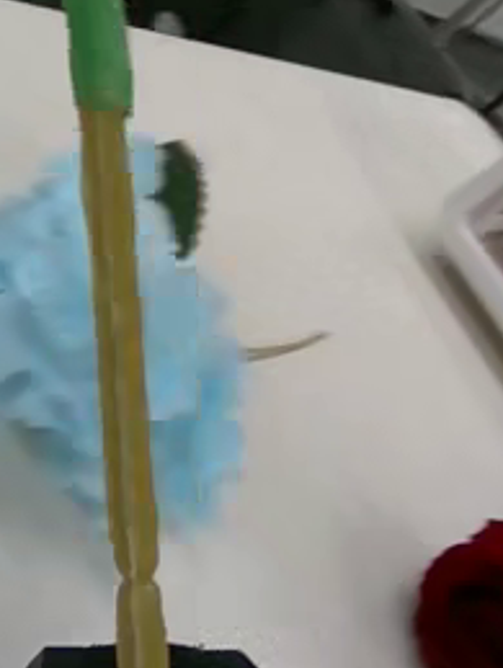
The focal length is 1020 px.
1. Which object has the greater depth, the point at (181, 419) or the point at (465, 334)?
point at (465, 334)
2. Camera-to-point at (176, 326) range? Measure in mm.
392
3. I need to know: is the point at (158, 112) nearer the camera than the point at (334, 658) is?
No
4. Calculate the distance from the point at (187, 511) to the point at (181, 419). Measure in mm.
45
